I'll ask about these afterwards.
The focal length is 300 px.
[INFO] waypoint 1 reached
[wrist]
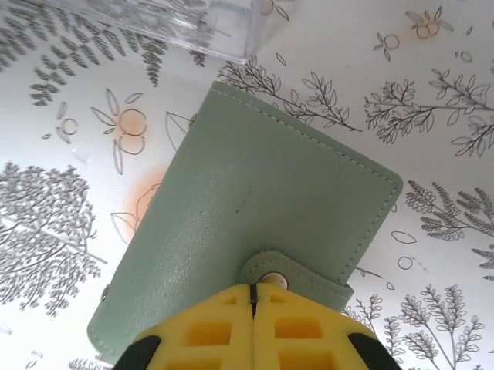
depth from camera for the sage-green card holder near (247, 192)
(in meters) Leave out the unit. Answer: 0.10
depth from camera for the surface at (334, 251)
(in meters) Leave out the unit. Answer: 0.10
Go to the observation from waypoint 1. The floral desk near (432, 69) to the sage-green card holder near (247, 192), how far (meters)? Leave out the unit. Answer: 0.09
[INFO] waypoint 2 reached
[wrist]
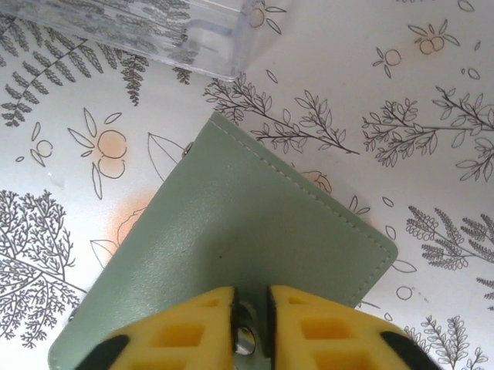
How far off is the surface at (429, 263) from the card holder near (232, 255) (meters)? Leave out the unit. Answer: 0.08
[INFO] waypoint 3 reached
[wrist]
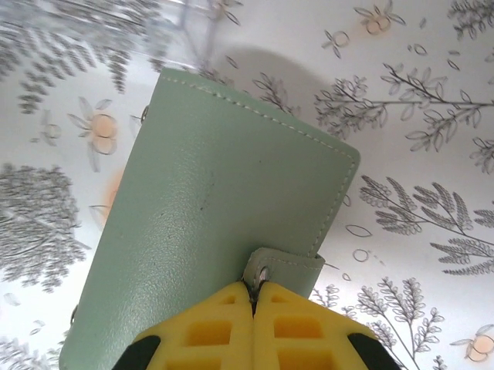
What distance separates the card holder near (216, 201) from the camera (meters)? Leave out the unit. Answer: 0.09
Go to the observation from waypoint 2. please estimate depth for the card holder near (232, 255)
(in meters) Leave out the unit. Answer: 0.09
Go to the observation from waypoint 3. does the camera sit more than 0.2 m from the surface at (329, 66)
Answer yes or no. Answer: No
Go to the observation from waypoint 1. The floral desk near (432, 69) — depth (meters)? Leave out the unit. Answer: 0.12
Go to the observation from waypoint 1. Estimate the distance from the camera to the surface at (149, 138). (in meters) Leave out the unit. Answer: 0.12
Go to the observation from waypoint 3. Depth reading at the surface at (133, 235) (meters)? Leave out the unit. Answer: 0.09
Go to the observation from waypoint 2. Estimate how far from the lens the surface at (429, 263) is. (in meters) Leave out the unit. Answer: 0.12
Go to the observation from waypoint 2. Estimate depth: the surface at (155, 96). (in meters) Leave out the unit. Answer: 0.11
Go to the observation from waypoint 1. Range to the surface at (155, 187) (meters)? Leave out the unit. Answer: 0.12
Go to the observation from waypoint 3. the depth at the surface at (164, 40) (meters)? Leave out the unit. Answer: 0.12
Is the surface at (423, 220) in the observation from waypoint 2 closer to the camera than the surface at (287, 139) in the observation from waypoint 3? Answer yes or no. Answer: No
